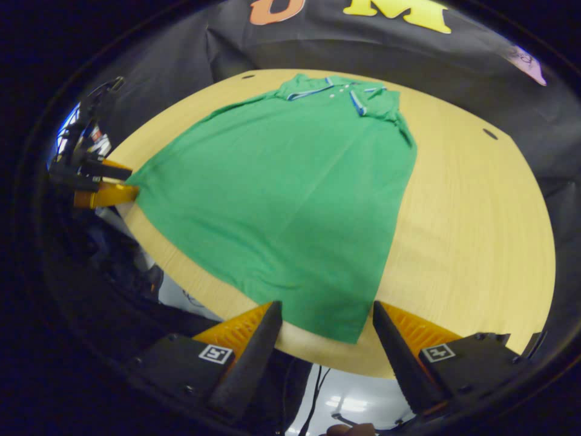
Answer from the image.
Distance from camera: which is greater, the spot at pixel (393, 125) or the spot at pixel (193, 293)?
the spot at pixel (393, 125)
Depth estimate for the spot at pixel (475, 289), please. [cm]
approximately 11.3 centimeters
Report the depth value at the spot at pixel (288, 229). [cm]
approximately 17.6 centimeters
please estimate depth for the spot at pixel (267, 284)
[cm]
approximately 15.1 centimeters
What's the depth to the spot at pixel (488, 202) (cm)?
approximately 16.1 centimeters
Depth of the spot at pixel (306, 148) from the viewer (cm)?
approximately 23.8 centimeters
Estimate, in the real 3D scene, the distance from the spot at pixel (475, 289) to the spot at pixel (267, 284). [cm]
approximately 20.5 centimeters
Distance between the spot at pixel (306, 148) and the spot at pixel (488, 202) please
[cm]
approximately 27.1 centimeters
